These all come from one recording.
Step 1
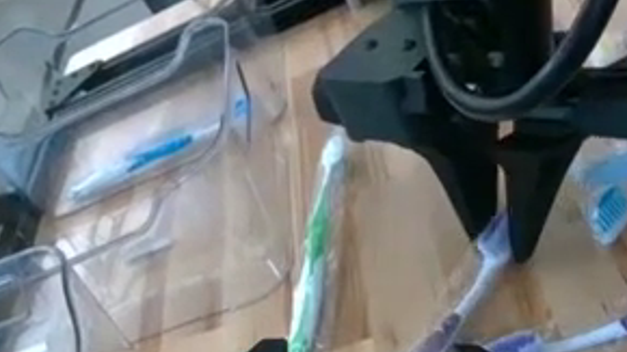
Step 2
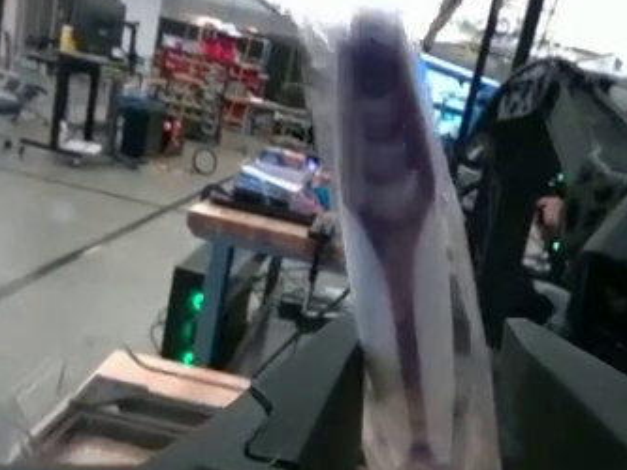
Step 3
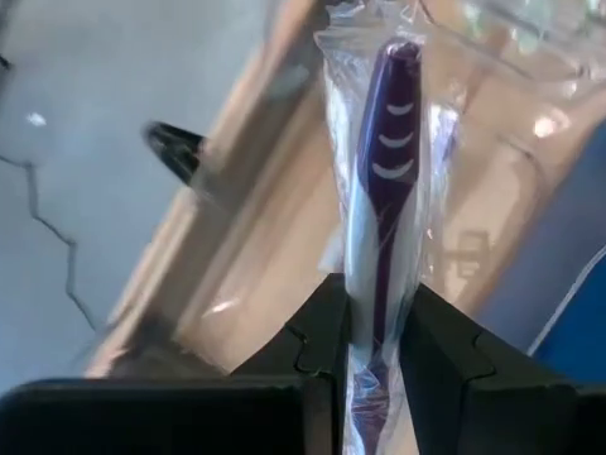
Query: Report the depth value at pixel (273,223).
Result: Maybe 10.6 inches.
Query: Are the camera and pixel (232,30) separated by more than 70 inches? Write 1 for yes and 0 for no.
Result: 0
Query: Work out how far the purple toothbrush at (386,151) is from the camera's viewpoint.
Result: About 2.8 inches from the camera.
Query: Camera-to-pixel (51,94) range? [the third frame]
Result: That's 53.4 inches.
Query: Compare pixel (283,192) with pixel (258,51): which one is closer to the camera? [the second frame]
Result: Pixel (283,192) is nearer.
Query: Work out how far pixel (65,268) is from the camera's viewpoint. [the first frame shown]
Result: Roughly 13.1 inches from the viewpoint.
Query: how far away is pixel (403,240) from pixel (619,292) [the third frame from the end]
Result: They're about 4.8 inches apart.
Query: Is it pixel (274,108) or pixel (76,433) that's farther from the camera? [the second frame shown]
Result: That would be pixel (274,108).
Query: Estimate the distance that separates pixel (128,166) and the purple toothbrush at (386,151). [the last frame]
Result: roughly 52.9 inches
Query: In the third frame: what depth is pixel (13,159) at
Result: 55.1 inches.
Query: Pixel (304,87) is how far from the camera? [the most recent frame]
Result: Roughly 10.2 inches.
